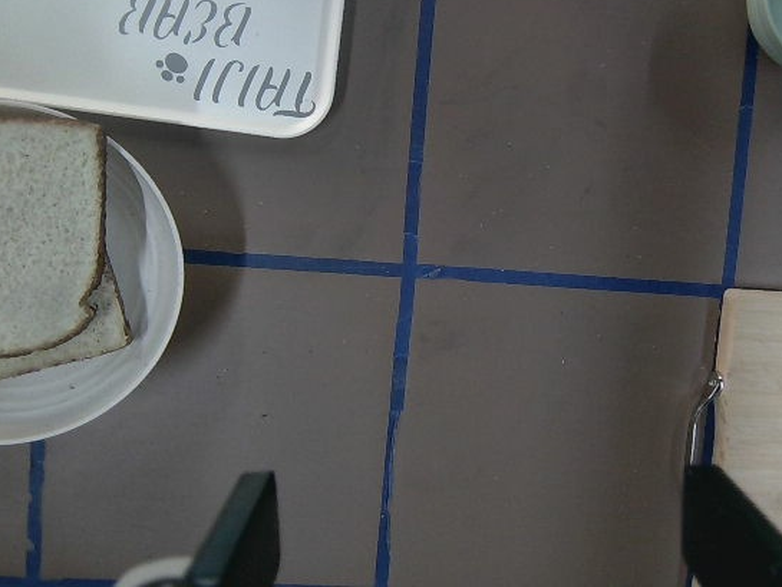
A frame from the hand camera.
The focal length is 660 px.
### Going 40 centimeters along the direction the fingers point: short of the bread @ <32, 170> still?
Nope.

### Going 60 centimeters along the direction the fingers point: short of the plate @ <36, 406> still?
Nope.

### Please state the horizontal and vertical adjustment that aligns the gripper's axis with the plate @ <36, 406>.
Move the gripper 268 millimeters to the left and 74 millimeters down.

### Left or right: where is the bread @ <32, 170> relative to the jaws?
For the bread @ <32, 170>, it's left.

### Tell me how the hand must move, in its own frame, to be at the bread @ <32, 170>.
In the end effector's frame, the offset from the fingertips to the bread @ <32, 170> is 236 millimeters to the left, 79 millimeters up and 224 millimeters forward.

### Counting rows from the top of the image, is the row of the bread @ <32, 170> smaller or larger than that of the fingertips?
The row number is smaller for the bread @ <32, 170>.

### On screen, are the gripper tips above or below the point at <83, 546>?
The gripper tips appear above the point at <83, 546> in the image.

